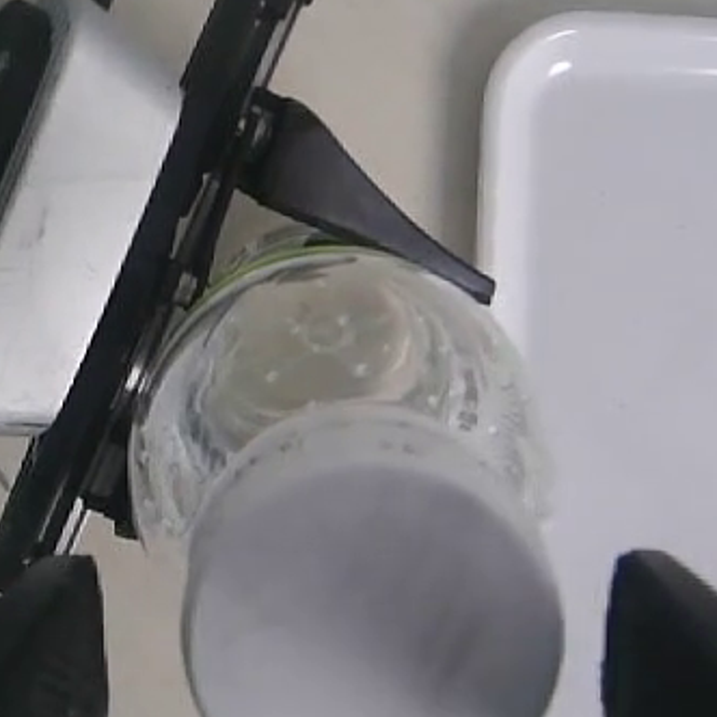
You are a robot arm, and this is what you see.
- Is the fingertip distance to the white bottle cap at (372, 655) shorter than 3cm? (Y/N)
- Y
